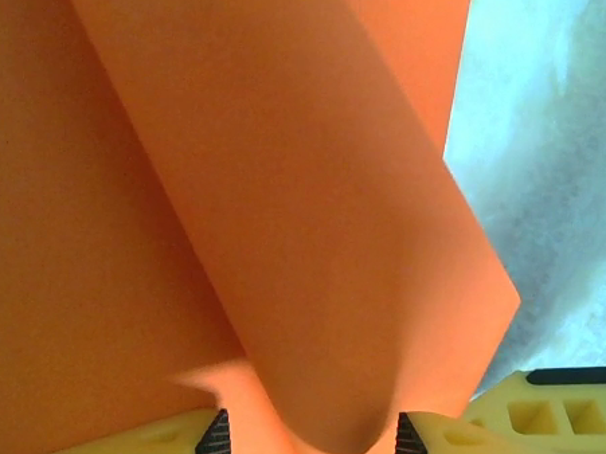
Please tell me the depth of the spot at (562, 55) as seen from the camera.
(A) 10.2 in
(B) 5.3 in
(B)
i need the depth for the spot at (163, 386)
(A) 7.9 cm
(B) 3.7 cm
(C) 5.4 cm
(A)
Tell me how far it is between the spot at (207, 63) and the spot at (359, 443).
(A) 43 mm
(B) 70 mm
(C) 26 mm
(B)
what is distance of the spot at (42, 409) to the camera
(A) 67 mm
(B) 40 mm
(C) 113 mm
(A)
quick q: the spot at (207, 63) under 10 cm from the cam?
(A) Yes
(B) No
(A)
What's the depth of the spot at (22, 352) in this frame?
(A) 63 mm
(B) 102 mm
(A)
